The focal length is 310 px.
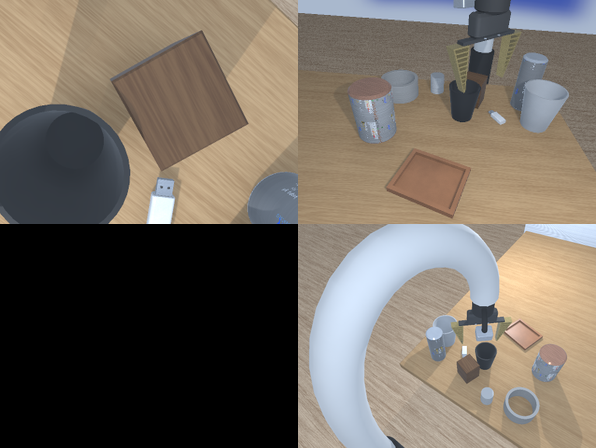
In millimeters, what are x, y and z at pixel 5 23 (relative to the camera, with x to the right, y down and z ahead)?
(-99, -61, 203)

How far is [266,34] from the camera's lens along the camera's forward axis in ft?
0.752

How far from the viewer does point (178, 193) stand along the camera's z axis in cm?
23.6

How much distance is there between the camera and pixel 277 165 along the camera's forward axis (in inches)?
9.58

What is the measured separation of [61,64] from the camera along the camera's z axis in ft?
0.695

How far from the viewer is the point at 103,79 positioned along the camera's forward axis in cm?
21.7

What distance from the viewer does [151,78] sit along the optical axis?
151 mm

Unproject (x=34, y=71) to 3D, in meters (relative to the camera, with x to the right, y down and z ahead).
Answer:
(-0.081, -0.029, 0.210)

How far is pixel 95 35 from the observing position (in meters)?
0.213

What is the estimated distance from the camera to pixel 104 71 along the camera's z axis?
0.217 metres

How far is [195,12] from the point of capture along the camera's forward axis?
0.220 meters
